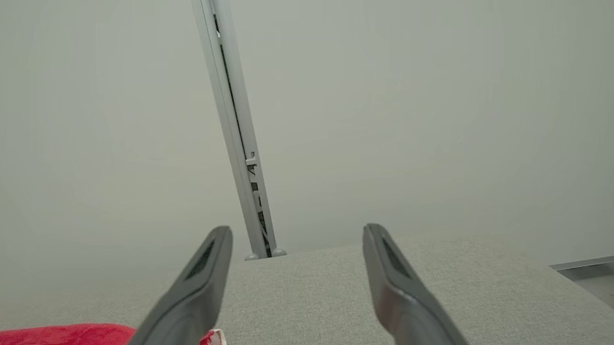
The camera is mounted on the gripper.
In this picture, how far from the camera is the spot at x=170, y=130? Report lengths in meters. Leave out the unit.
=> 0.725
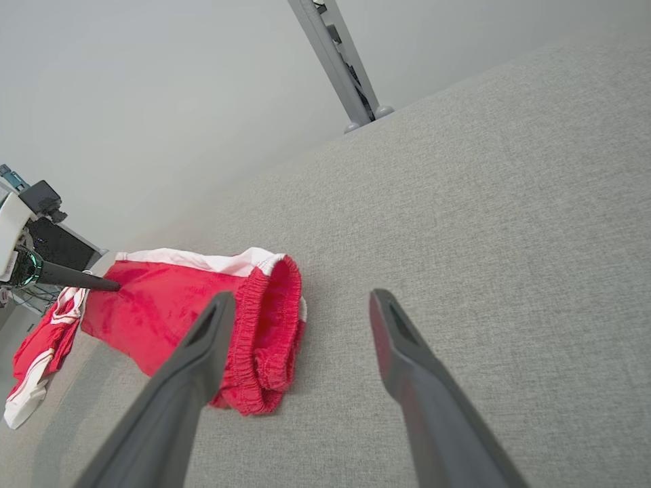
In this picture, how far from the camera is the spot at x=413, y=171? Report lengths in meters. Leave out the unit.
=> 0.326
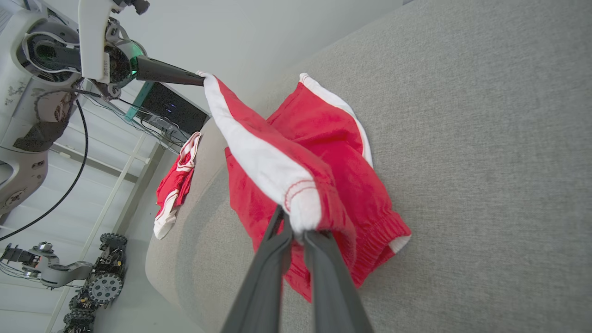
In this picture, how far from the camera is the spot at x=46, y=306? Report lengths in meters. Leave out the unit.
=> 1.736
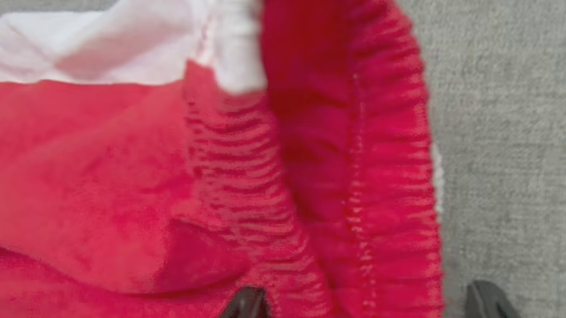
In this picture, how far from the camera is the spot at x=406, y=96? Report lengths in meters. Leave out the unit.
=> 0.081
